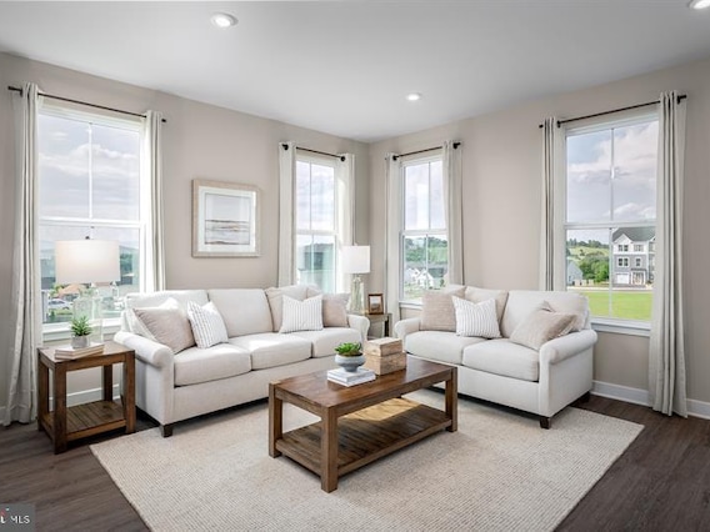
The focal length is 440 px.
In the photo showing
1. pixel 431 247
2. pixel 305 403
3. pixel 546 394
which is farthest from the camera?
pixel 431 247

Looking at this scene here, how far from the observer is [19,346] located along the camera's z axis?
333 centimetres

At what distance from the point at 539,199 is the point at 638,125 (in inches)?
40.5

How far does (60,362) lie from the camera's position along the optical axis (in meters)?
2.87

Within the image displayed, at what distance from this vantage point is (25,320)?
3.36 m

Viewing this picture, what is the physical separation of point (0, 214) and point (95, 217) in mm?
684

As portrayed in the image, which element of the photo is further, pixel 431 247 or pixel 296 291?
pixel 431 247

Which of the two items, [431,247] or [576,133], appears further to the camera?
[431,247]

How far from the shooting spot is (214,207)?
4592 millimetres

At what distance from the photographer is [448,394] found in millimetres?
3245

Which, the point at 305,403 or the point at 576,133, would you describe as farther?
the point at 576,133

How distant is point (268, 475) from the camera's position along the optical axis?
2581 millimetres

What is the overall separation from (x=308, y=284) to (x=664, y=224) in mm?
3680

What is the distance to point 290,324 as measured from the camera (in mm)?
4304

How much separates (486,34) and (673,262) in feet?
7.77

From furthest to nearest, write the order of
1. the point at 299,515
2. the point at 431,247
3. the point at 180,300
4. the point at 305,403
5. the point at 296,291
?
1. the point at 431,247
2. the point at 296,291
3. the point at 180,300
4. the point at 305,403
5. the point at 299,515

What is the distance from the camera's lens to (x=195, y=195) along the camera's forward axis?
174 inches

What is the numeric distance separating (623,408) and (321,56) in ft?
12.6

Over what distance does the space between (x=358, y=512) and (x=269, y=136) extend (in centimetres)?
405

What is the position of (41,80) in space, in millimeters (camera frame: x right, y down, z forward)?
(-2535, -1502, 3536)

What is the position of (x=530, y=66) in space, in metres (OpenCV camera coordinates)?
(1.46, -1.66, 3.69)

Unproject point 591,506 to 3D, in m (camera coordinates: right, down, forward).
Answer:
(1.22, 1.24, 2.30)

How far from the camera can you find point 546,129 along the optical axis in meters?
4.39
